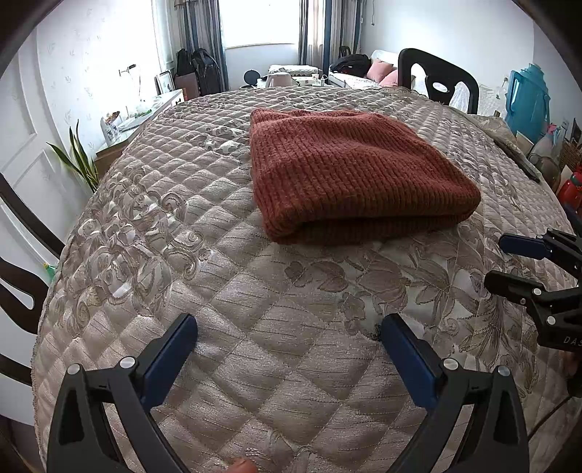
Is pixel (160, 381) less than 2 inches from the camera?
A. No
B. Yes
A
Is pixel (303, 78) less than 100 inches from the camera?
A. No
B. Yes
B
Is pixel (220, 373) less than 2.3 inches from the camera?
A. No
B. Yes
A
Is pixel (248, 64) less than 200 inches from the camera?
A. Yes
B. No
A
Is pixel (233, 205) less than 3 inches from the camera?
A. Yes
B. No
B
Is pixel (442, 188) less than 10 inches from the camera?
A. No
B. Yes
B
